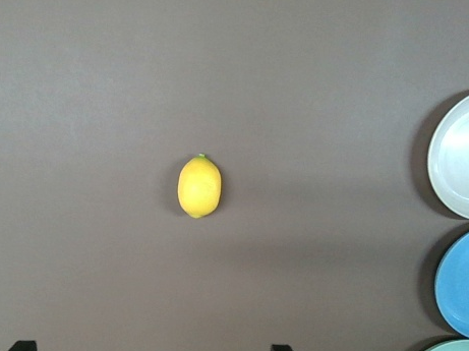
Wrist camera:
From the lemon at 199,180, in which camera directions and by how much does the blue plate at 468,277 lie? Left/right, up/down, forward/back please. Right 436 mm, down 148 mm and forward 72 mm.
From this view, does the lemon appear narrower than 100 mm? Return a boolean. True
